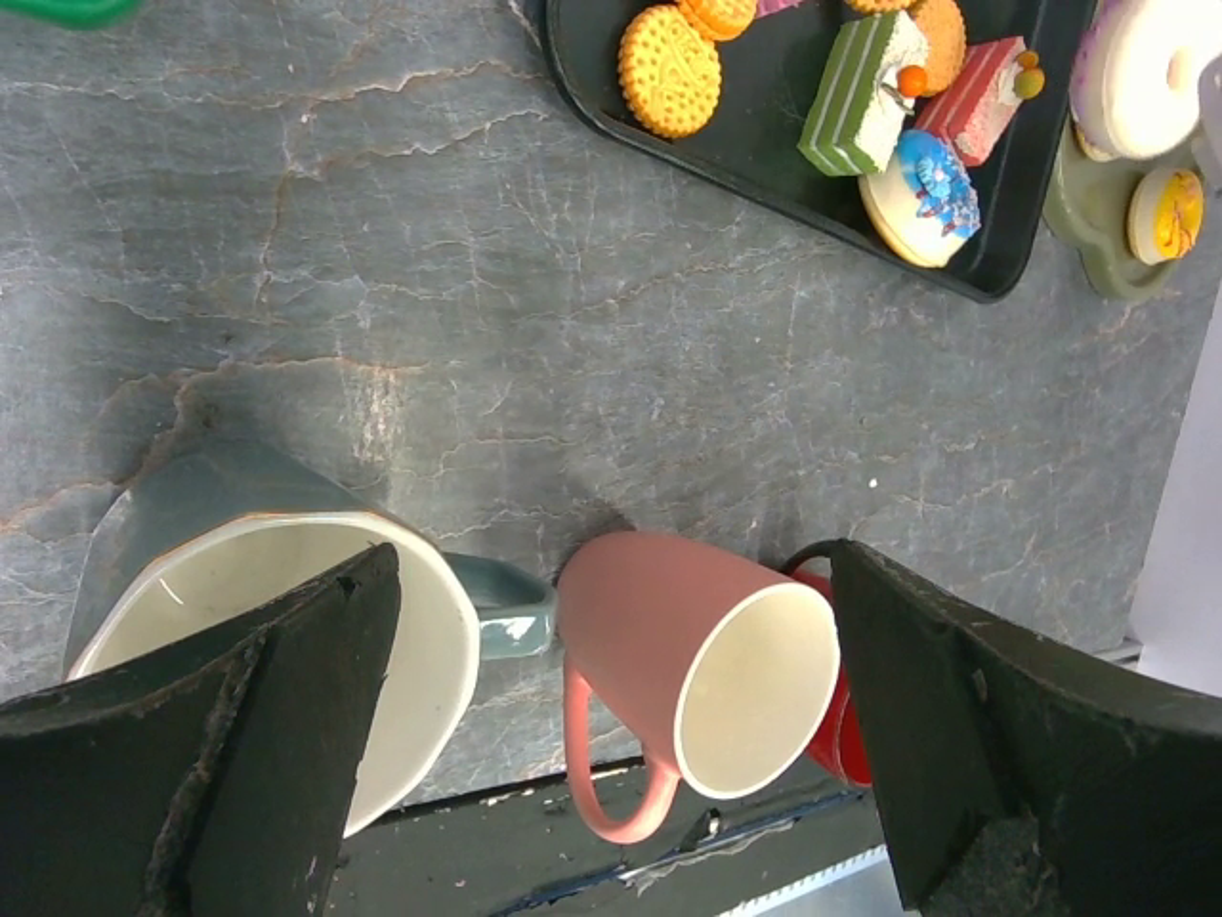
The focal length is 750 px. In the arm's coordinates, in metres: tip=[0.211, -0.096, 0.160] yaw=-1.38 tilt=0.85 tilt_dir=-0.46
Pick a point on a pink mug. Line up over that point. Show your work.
Pink mug: pixel (652, 610)
Going straight down, the gripper lands at: (377, 437)
Error right in the picture ≈ 0.074 m
Error up in the picture ≈ -0.062 m
Picture right, in the arm's axes = (cos(yaw), sin(yaw)) = (cos(-1.38), sin(-1.38)) = (0.190, -0.982)
Picture up, in the arm's axes = (-sin(yaw), cos(yaw)) = (0.982, 0.190)
Move = error right × picture right + error up × picture up = 0.074 × (0.190, -0.982) + (-0.062) × (0.982, 0.190) = (-0.047, -0.084) m
Target = tip + move = (0.211, -0.096) + (-0.047, -0.084) = (0.164, -0.180) m
Length of the move = √((-0.047)² + (-0.084)²) = 0.096 m
Already lined up (within 0.02 m)? 0.096 ≥ 0.02, so no
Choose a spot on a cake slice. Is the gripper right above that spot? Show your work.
Cake slice: pixel (854, 123)
Going straight down, the gripper lands at: (377, 437)
Error right in the picture ≈ 0.211 m
Error up in the picture ≈ 0.124 m
Picture right, in the arm's axes = (cos(yaw), sin(yaw)) = (cos(-1.38), sin(-1.38)) = (0.190, -0.982)
Picture up, in the arm's axes = (-sin(yaw), cos(yaw)) = (0.982, 0.190)
Move = error right × picture right + error up × picture up = 0.211 × (0.190, -0.982) + 0.124 × (0.982, 0.190) = (0.162, -0.184) m
Target = tip + move = (0.211, -0.096) + (0.162, -0.184) = (0.373, -0.280) m
Length of the move = √(0.162² + (-0.184)²) = 0.245 m
Lined up (within 0.02 m)? 0.245 ≥ 0.02, so no
